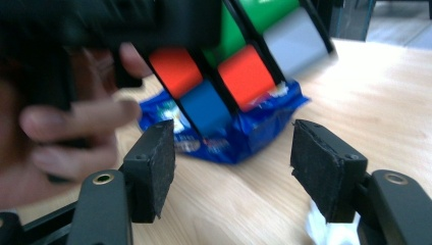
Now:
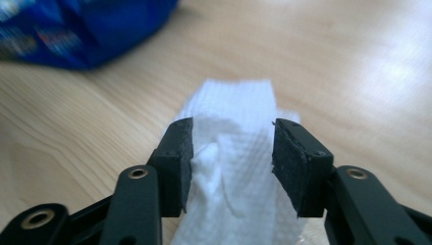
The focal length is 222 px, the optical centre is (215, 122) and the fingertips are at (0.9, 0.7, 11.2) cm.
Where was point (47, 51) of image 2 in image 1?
[205, 150]
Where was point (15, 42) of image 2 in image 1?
[187, 143]
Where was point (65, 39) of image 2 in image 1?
[220, 144]
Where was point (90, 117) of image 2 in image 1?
[240, 201]
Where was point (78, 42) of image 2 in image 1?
[229, 146]
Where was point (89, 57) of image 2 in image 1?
[237, 158]
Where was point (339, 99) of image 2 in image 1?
out of view
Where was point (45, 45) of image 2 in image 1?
[206, 147]
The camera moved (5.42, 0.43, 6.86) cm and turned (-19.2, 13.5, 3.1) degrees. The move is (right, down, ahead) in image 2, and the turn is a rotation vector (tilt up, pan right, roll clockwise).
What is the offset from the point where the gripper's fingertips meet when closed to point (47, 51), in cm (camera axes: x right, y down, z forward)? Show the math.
Match in image 1: (205, 150)
Lens distortion: small
With the camera's turn undone = (205, 150) rotated by (19.2, -13.5, -3.1) degrees = (150, 76)
Shift in x = 150 - 47 = 103 px
Pixels from centre = 150 - 215 = -65 px
Depth = (focal length * move right - pixels from centre * move ahead) / shift = (222 * 5.42 - (-65) * 6.86) / 103 = (1203.24 - (-445.9)) / 103 = 1649.14 / 103 = 16.0 cm
Right of the camera = (x - centre x) * depth / focal length = (47 - 215) * 16.0 / 222 = -12.1 cm
Down from the camera = (y - centre y) * depth / focal length = (51 - 122) * 16.0 / 222 = -5.1 cm
From the fingertips = (right, down, depth) - fingertips = (-12.1, -5.1, 16.0) - (0.9, 0.7, 11.2) = (-13.0, -5.8, 4.8) cm
If I closed now, would that point be between the fingertips? no
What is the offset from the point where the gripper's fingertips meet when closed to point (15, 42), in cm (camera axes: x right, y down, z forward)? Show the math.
Match in image 1: (187, 143)
Lens distortion: small
With the camera's turn undone = (187, 143) rotated by (19.2, -13.5, -3.1) degrees = (128, 69)
Shift in x = 128 - 15 = 113 px
Pixels from centre = 128 - 215 = -87 px
Depth = (focal length * move right - pixels from centre * move ahead) / shift = (222 * 5.42 - (-87) * 6.86) / 113 = (1203.24 - (-596.82)) / 113 = 1800.06 / 113 = 15.9 cm
Right of the camera = (x - centre x) * depth / focal length = (15 - 215) * 15.9 / 222 = -14.3 cm
Down from the camera = (y - centre y) * depth / focal length = (42 - 122) * 15.9 / 222 = -5.7 cm
From the fingertips = (right, down, depth) - fingertips = (-14.3, -5.7, 15.9) - (0.9, 0.7, 11.2) = (-15.2, -6.4, 4.7) cm
If I closed now, would that point be between the fingertips? no
